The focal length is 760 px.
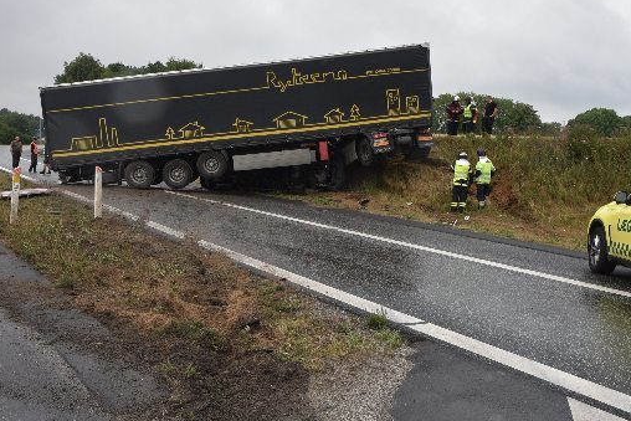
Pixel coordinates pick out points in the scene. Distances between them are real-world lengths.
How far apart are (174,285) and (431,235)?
6934 mm

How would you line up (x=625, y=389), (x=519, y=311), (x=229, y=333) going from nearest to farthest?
(x=625, y=389), (x=229, y=333), (x=519, y=311)

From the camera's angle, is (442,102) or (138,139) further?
(442,102)

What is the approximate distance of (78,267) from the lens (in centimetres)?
939

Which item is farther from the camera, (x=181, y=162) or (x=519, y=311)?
(x=181, y=162)

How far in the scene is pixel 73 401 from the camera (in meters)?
5.00

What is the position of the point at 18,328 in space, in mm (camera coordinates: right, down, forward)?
(-2663, 1056, 6787)

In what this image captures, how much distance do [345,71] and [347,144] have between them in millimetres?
2327

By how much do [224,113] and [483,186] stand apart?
26.8ft

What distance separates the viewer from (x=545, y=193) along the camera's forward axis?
66.4 feet

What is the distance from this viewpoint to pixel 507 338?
262 inches

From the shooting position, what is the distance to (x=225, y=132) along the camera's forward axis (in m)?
22.9

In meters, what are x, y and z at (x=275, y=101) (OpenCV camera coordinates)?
(-1.19, -3.22, 22.34)

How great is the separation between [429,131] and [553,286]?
43.7 feet

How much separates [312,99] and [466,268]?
12.6 meters

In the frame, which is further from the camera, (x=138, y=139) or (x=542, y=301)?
(x=138, y=139)

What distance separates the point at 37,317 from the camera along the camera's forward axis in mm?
7205

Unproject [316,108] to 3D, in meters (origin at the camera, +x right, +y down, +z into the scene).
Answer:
(0.02, -2.98, 22.19)

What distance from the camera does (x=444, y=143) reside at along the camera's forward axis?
79.5ft

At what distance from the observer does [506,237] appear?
14903 mm

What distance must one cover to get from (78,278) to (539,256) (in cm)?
705

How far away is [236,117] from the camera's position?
22.7m

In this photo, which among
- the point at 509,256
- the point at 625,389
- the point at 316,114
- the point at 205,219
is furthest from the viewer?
the point at 316,114
